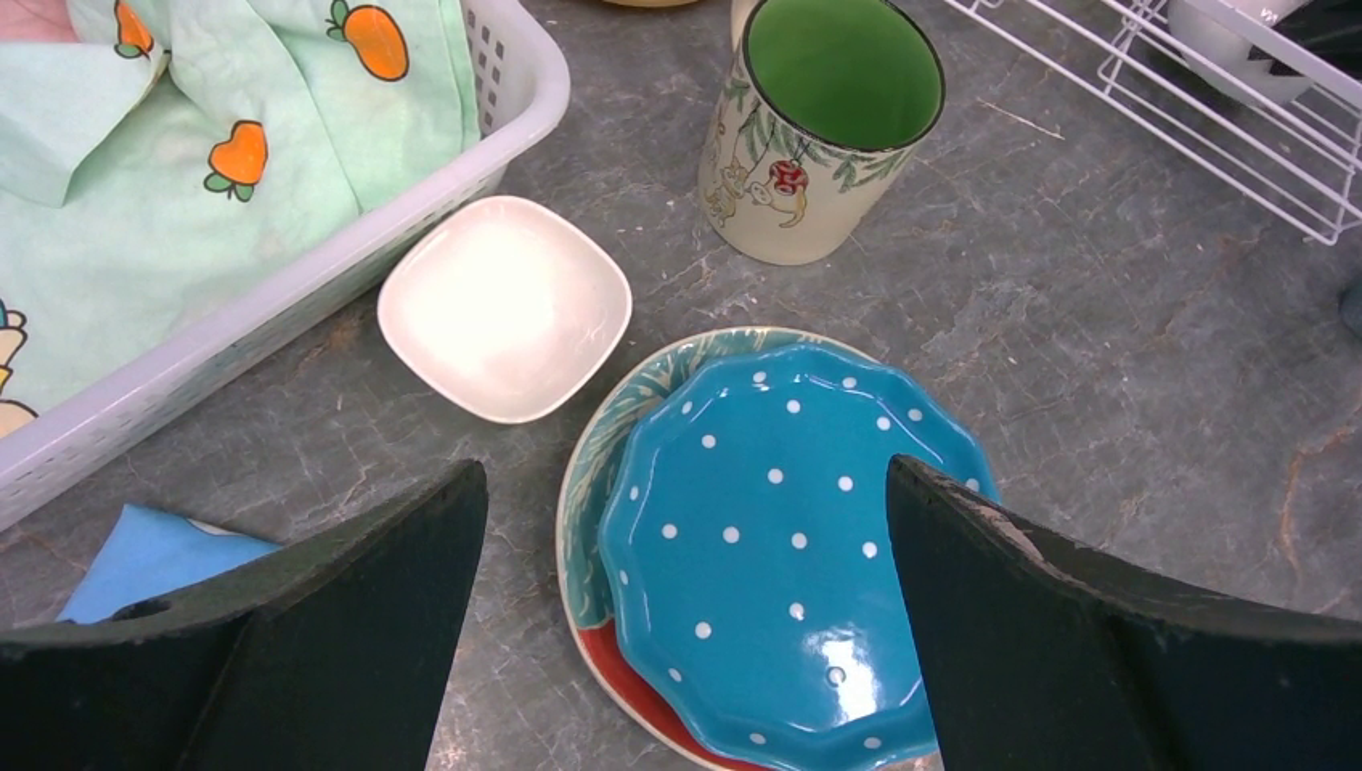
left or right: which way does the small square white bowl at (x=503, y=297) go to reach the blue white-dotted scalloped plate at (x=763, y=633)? right
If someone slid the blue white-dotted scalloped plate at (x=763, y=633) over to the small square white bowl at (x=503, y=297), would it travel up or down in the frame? up
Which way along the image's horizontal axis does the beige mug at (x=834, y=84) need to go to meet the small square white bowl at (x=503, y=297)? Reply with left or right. left
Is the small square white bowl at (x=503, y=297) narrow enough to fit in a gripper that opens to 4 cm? No
